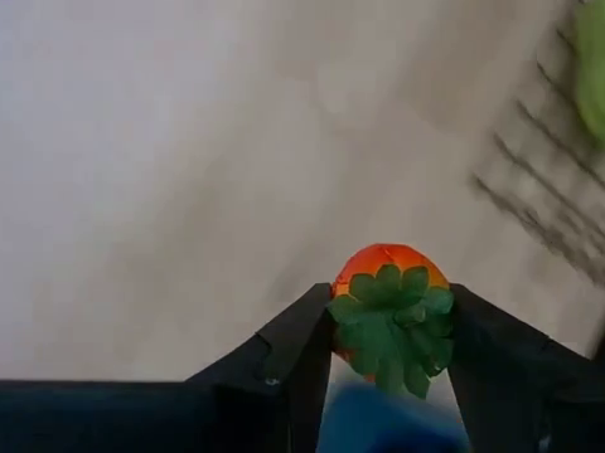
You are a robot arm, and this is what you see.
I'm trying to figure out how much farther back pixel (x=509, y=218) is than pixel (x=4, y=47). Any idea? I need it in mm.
79
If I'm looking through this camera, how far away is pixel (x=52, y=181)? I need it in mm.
188
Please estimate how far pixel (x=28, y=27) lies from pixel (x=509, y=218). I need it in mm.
273
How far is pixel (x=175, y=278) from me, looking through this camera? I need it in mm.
206
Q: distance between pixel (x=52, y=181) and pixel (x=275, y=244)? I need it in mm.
104
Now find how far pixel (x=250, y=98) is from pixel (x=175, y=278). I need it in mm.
96
